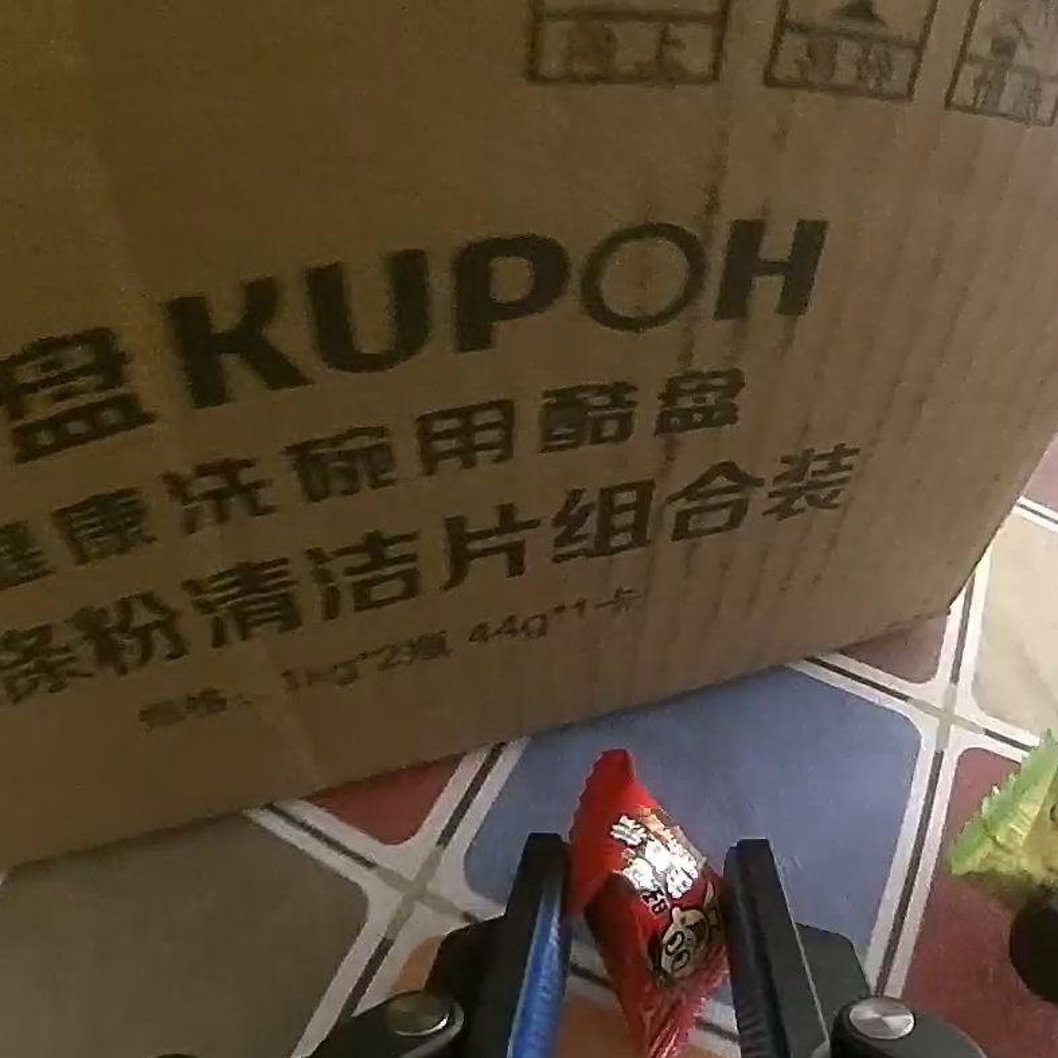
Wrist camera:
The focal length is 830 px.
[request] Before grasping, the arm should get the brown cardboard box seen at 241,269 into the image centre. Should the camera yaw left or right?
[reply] left
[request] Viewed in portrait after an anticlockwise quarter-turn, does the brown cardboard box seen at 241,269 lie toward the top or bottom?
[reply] bottom
